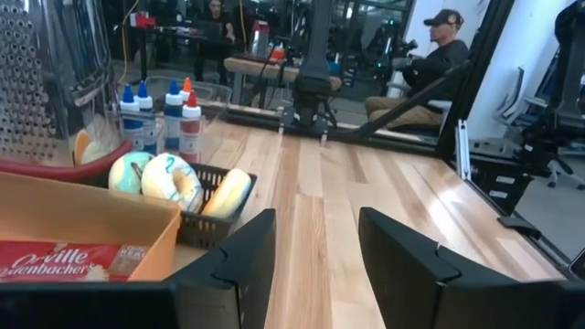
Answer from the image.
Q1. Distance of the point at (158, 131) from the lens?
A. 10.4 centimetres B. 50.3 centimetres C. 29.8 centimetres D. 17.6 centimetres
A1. B.

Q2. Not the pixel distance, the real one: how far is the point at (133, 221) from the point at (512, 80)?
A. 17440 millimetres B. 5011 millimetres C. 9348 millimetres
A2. B.

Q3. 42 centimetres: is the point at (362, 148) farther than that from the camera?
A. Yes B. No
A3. A.

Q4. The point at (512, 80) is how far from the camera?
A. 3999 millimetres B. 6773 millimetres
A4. A.

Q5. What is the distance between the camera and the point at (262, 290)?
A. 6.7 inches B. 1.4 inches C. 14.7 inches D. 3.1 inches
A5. D.

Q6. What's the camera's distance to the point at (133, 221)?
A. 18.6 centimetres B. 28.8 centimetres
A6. B.

